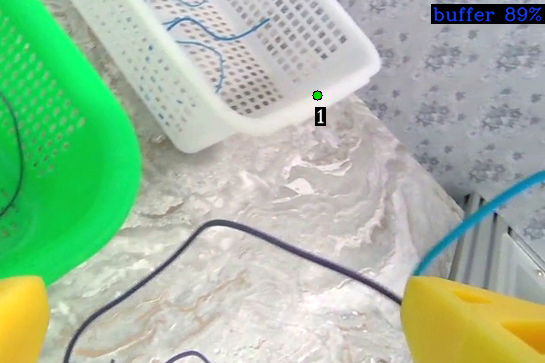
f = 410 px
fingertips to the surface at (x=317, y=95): 26.2 cm
